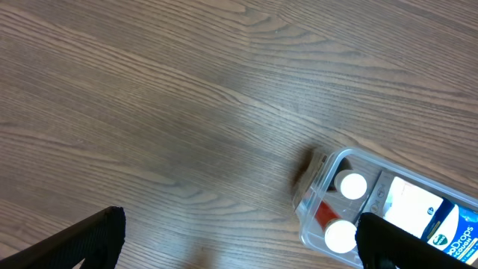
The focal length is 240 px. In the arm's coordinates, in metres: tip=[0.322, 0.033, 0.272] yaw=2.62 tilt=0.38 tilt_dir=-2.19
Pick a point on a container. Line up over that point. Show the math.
Container: at (370, 165)
Spot straight below the gripper: (232, 143)
Gap right in the picture ≈ 0.219 m
Gap up in the picture ≈ -0.034 m
Picture right, in the arm's axes = (cos(yaw), sin(yaw)) = (cos(2.62), sin(2.62)) = (-0.867, 0.498)
Picture up, in the arm's axes = (-sin(yaw), cos(yaw)) = (-0.498, -0.867)
Move = gap right × picture right + gap up × picture up = 0.219 × (-0.867, 0.498) + (-0.034) × (-0.498, -0.867) = (-0.173, 0.139) m
Target = tip + move = (0.322, 0.033) + (-0.173, 0.139) = (0.149, 0.172) m
Distance to move = √((-0.173)² + 0.139²) = 0.222 m
Lined up before moving (within 0.02 m)? 0.222 ≥ 0.02, so no
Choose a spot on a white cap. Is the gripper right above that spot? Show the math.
White cap: at (340, 230)
Spot straight below the gripper: (232, 143)
Gap right in the picture ≈ 0.109 m
Gap up in the picture ≈ -0.073 m
Picture right, in the arm's axes = (cos(yaw), sin(yaw)) = (cos(2.62), sin(2.62)) = (-0.867, 0.498)
Picture up, in the arm's axes = (-sin(yaw), cos(yaw)) = (-0.498, -0.867)
Move = gap right × picture right + gap up × picture up = 0.109 × (-0.867, 0.498) + (-0.073) × (-0.498, -0.867) = (-0.058, 0.118) m
Target = tip + move = (0.322, 0.033) + (-0.058, 0.118) = (0.264, 0.151) m
Distance to move = √((-0.058)² + 0.118²) = 0.131 m
Lined up (within 0.02 m)? 0.131 ≥ 0.02, so no
